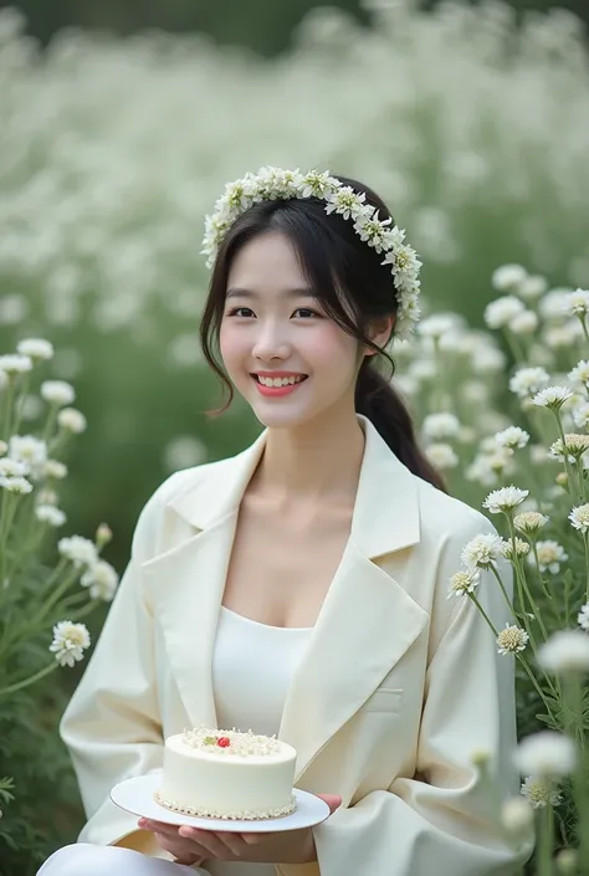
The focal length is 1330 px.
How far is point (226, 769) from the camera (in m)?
2.027
